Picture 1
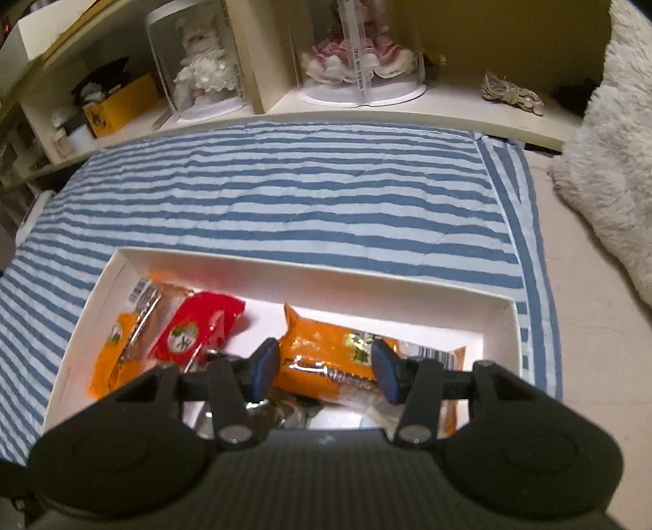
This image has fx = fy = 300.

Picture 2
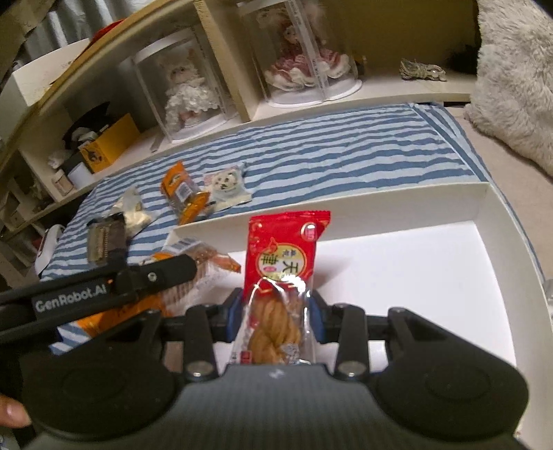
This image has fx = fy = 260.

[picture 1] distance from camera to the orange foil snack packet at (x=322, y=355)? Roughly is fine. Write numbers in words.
One hundred sixty millimetres.

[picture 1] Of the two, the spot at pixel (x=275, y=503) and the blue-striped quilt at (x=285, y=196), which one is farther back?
The blue-striped quilt at (x=285, y=196).

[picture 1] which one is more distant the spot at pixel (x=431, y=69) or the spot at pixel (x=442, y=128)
The spot at pixel (x=431, y=69).

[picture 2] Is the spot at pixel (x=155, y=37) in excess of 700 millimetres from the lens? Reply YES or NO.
NO.

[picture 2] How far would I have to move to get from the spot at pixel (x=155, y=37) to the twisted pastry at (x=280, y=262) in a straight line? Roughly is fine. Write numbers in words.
Five hundred eight millimetres.

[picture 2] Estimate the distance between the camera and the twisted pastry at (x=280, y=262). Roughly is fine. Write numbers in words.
One hundred thirty-nine millimetres.

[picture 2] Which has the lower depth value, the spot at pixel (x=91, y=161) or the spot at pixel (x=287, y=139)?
The spot at pixel (x=287, y=139).

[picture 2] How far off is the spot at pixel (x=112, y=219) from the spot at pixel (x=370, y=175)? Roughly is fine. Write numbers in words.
Three hundred thirty-four millimetres.

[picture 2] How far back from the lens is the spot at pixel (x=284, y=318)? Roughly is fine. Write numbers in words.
One hundred twenty-three millimetres.

